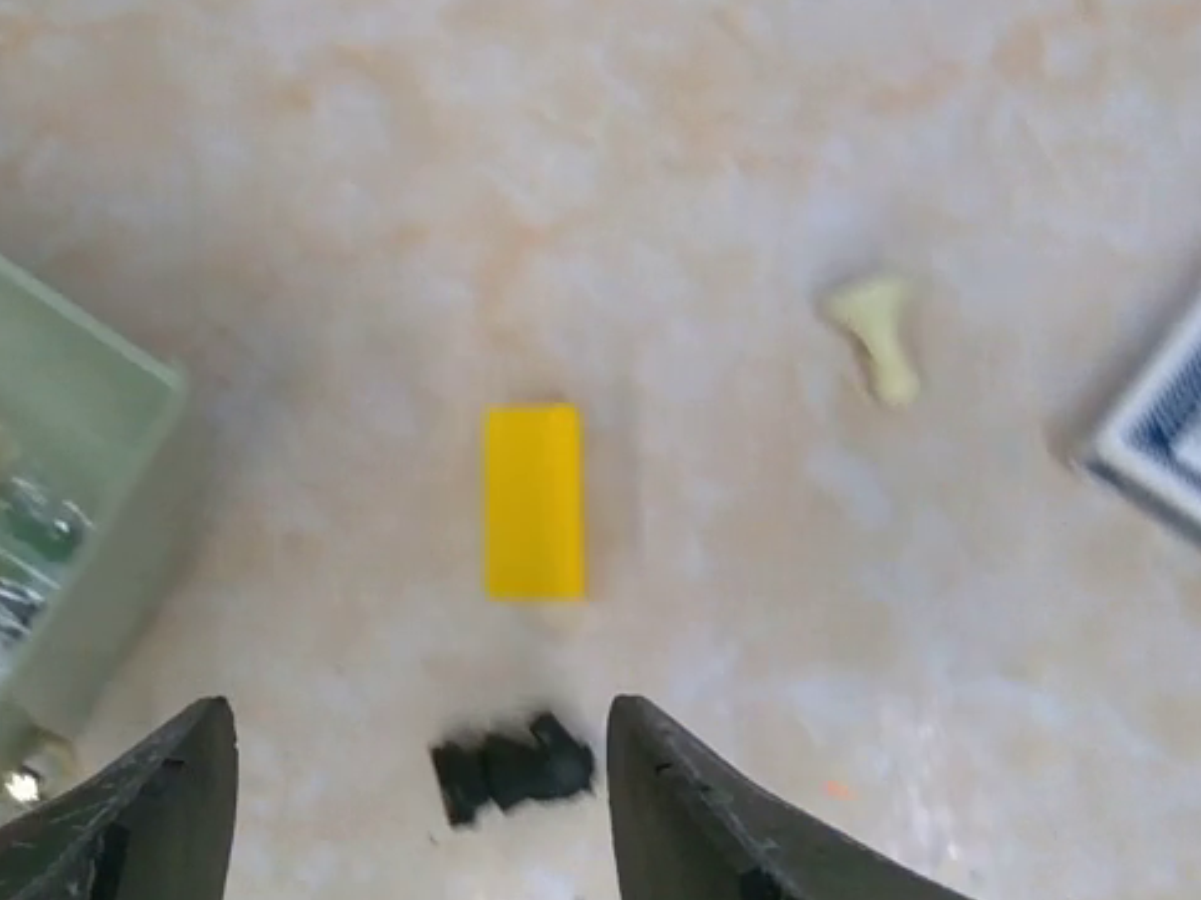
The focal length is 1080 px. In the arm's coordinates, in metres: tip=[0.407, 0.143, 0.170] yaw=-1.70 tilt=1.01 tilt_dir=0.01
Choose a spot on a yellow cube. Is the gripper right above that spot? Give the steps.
Yellow cube: pixel (533, 431)
Spot straight below the gripper: (542, 715)
Gap right in the picture ≈ 0.001 m
Gap up in the picture ≈ 0.073 m
Picture right, in the arm's axes = (cos(yaw), sin(yaw)) = (cos(-1.70), sin(-1.70)) = (-0.129, -0.992)
Picture up, in the arm's axes = (-sin(yaw), cos(yaw)) = (0.992, -0.129)
Move = gap right × picture right + gap up × picture up = 0.001 × (-0.129, -0.992) + 0.073 × (0.992, -0.129) = (0.072, -0.010) m
New position = tip + move = (0.407, 0.143) + (0.072, -0.010) = (0.479, 0.133) m
Distance to move = √(0.072² + (-0.010)²) = 0.073 m
Lined up (within 0.02 m)? 0.073 ≥ 0.02, so no
